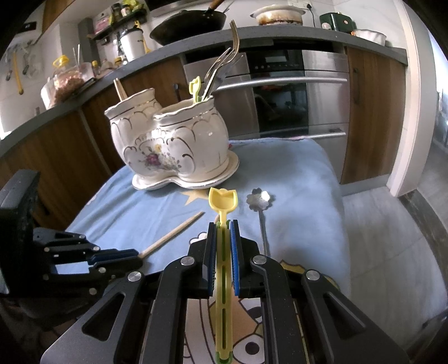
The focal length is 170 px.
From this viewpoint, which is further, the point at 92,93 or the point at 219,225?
the point at 92,93

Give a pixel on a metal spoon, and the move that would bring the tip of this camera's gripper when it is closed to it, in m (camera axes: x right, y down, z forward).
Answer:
[259, 209], offset (0.039, -0.009, 0.063)

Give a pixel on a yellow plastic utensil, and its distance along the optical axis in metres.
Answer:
(223, 213), 0.135 metres

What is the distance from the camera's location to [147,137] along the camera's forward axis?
0.203 m

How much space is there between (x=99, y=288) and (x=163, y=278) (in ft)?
0.328

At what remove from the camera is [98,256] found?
128 mm

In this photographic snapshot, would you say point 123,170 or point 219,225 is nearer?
point 219,225

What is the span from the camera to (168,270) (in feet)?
0.233

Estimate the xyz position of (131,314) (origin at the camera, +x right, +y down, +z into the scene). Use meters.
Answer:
(-0.035, 0.048, 0.044)

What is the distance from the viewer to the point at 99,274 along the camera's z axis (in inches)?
4.41

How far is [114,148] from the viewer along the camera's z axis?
61.7 cm

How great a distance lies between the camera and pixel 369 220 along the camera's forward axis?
0.625m

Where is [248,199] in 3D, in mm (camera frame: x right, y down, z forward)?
(28, 16, 204)

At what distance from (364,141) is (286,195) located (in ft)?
2.322

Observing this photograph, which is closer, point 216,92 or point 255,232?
point 255,232

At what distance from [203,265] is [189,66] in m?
0.567

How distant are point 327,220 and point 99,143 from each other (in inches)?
32.13

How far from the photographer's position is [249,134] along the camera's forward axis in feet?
1.951

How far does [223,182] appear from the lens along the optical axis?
246 millimetres
